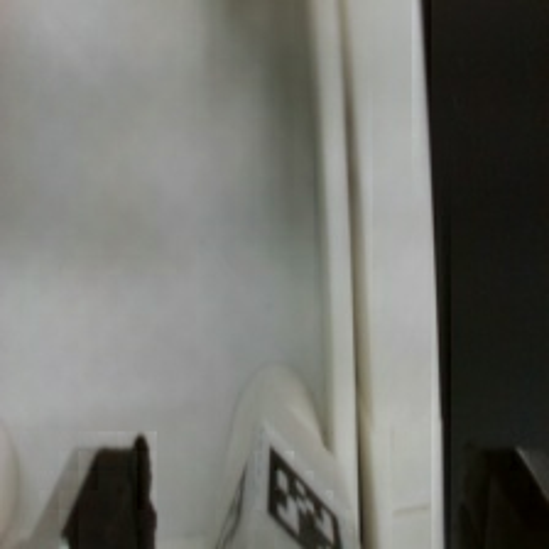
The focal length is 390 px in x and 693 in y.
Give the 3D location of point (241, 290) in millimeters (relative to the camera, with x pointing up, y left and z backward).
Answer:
(-4, 14, -144)

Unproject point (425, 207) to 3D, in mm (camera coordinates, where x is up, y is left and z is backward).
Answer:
(11, -43, -115)

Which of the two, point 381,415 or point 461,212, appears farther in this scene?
point 461,212

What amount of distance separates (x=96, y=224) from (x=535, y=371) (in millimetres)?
168

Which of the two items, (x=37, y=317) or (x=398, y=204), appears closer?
(x=398, y=204)

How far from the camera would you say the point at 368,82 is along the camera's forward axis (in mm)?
113

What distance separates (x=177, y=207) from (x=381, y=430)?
8.3 cm

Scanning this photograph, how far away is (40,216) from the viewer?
14.1cm

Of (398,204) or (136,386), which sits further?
(136,386)

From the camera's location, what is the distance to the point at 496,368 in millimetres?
149

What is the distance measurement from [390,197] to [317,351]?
0.046 metres

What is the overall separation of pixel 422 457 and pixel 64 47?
14.4 cm

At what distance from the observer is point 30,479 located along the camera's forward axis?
14.9 cm

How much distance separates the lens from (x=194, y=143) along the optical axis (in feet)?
0.458

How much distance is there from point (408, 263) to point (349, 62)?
3.8 cm

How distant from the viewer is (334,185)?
0.115m

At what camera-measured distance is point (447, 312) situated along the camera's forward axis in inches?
5.77

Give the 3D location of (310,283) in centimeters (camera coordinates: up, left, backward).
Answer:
(-0.3, -1.2, -14.3)

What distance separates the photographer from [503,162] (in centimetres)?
14.3

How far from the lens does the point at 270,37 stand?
0.449 ft

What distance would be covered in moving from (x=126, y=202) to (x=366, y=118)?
3.40 inches
